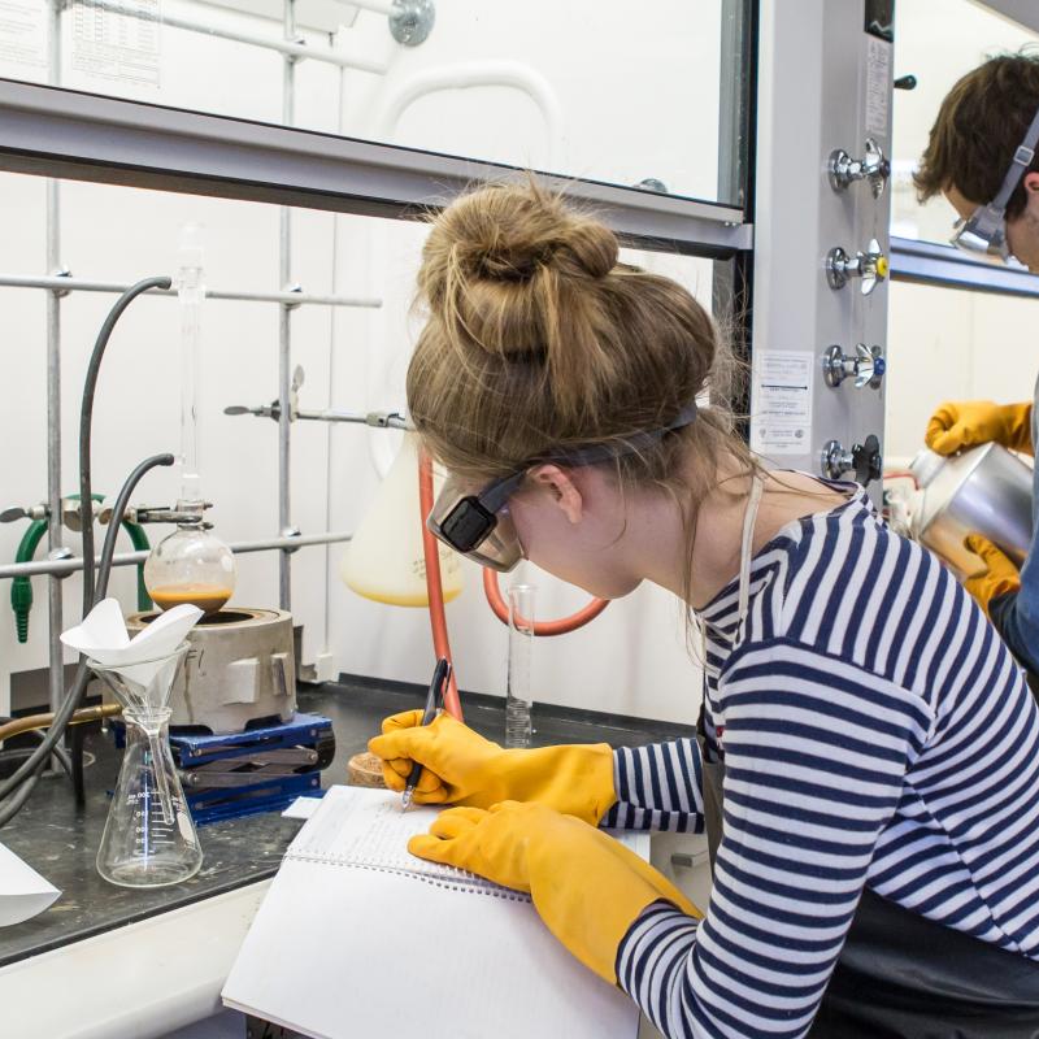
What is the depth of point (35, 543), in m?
1.873
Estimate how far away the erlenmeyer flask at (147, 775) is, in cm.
130.8
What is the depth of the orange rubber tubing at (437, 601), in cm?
178.3
